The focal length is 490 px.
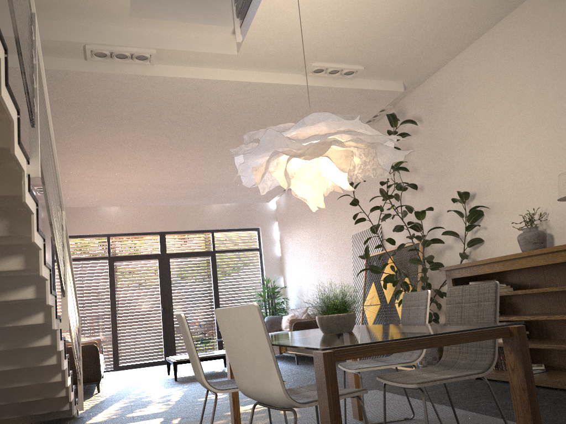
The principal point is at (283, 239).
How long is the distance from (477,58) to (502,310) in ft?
8.89

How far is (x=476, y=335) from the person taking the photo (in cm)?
217

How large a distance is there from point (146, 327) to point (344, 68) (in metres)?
7.34

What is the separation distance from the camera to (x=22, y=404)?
4796 millimetres

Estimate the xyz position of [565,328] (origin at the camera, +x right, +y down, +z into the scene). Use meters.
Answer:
(2.52, 0.80, 4.37)

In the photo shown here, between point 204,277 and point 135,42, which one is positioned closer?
point 135,42

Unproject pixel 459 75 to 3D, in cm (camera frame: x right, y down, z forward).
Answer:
(200, -186, 557)

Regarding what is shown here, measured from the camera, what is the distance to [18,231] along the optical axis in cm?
292

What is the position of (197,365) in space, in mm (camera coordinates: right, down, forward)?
(-491, 722, 2795)

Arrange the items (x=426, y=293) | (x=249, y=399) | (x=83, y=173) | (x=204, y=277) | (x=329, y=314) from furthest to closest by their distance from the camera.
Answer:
(x=204, y=277), (x=83, y=173), (x=249, y=399), (x=426, y=293), (x=329, y=314)

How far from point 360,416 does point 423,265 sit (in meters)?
2.29

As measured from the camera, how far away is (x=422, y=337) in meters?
2.02

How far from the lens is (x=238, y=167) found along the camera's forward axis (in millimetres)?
2983

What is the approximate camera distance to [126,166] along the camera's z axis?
7856 millimetres

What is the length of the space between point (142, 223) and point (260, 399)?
29.8ft

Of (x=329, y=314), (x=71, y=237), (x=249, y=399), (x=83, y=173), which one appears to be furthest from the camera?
(x=71, y=237)

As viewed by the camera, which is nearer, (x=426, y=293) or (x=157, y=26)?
(x=426, y=293)

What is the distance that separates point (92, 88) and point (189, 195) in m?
4.88

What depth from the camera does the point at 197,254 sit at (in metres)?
11.2

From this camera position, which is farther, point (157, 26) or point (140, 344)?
point (140, 344)

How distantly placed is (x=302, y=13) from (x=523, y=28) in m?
2.14

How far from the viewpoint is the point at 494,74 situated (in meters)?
5.06

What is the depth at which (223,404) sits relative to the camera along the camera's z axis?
16.4ft
